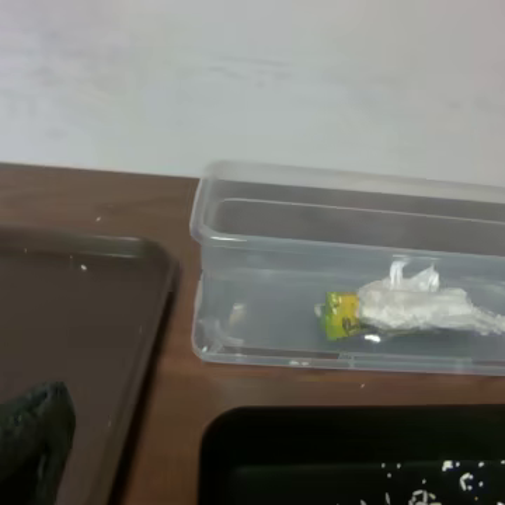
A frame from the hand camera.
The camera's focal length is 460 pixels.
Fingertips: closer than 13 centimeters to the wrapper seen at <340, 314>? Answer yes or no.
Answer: No
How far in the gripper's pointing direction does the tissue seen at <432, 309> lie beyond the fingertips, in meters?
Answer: Approx. 0.211 meters
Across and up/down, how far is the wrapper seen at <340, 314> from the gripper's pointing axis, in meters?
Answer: Right by 0.037 meters, down by 0.110 meters
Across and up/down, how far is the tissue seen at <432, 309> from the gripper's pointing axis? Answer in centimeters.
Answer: Right by 10.4 centimeters, down by 10.5 centimeters
